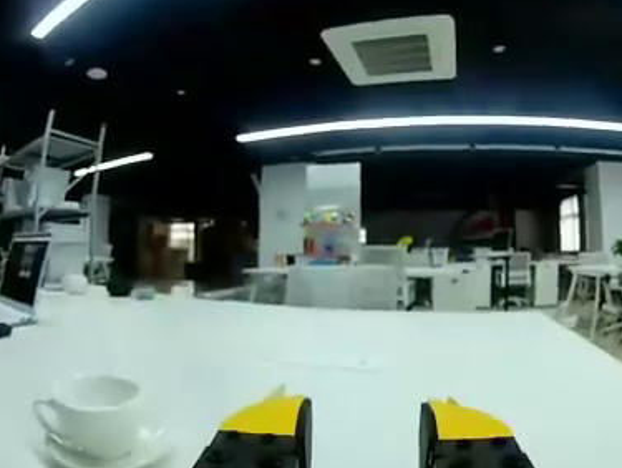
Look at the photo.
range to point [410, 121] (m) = 3.95
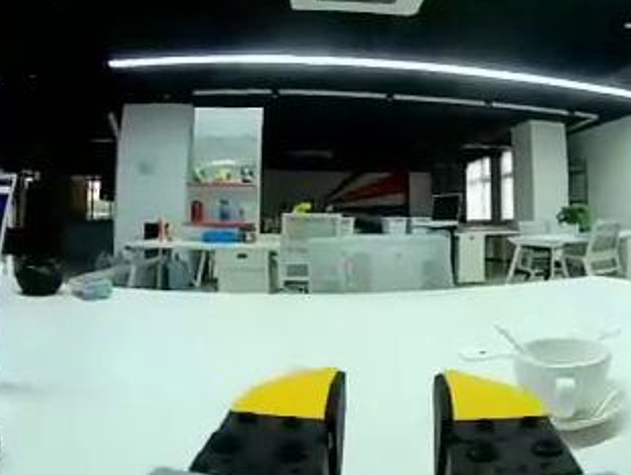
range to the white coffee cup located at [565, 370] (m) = 0.32
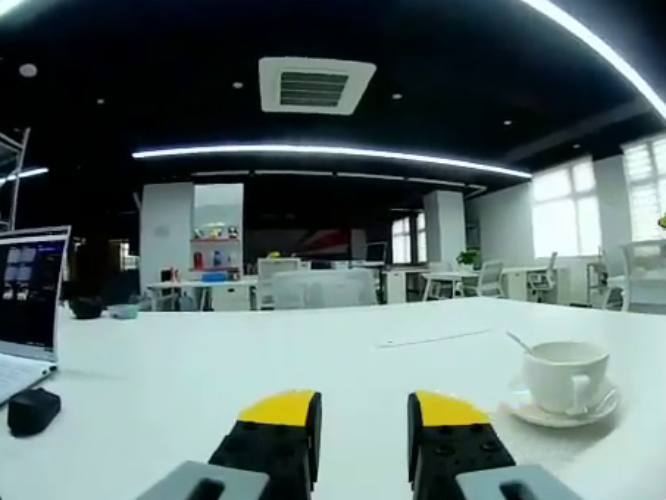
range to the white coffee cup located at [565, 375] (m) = 0.22
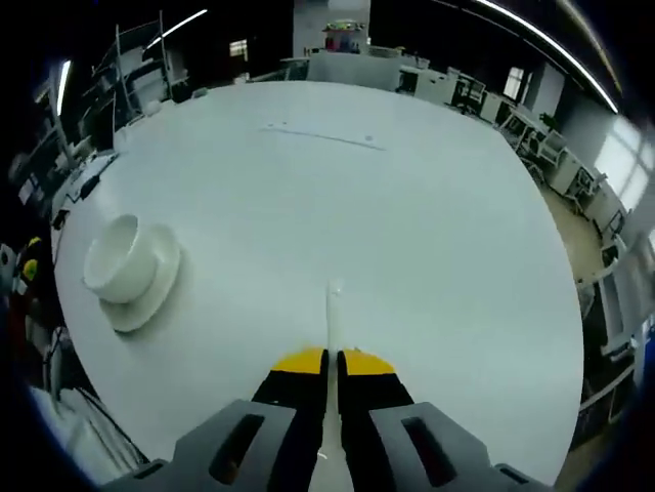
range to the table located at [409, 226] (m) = 0.26
